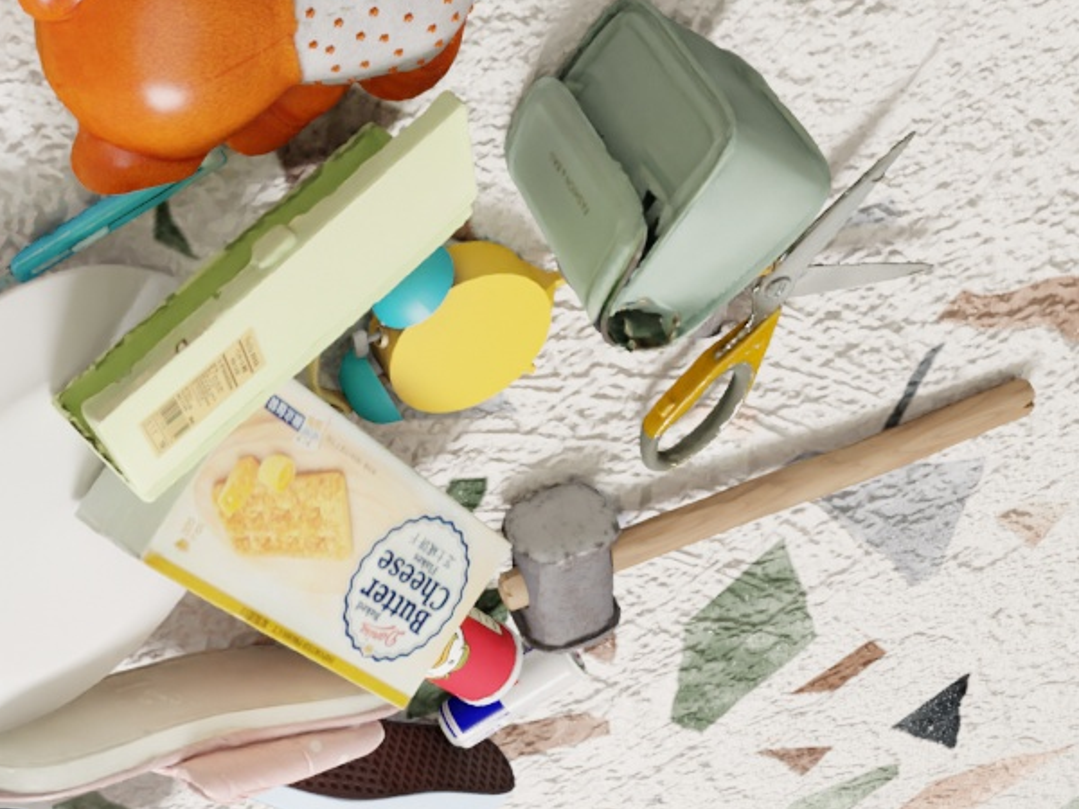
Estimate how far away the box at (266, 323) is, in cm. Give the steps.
Edge pixels: (92, 446), (467, 114)
True span ≈ 20.0 cm
Span in pixels = sqrt((467 - 92)^2 + (446 - 114)^2) = 501 px
Focal length ≈ 1650 px
Distance = focal length * true span / span in pixels = 1650 * 20.0 / 501 = 65.9 cm
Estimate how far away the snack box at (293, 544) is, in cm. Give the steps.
Edge pixels: (111, 470), (458, 695)
True span ≈ 19.6 cm
Span in pixels = sqrt((458 - 111)^2 + (695 - 470)^2) = 414 px
Distance = focal length * true span / span in pixels = 1650 * 19.6 / 414 = 78.1 cm
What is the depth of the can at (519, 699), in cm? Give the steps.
Edge pixels: (443, 732), (575, 656)
True span ≈ 9.5 cm
Span in pixels = sqrt((575 - 443)^2 + (732 - 656)^2) = 152 px
Distance = focal length * true span / span in pixels = 1650 * 9.5 / 152 = 103.1 cm
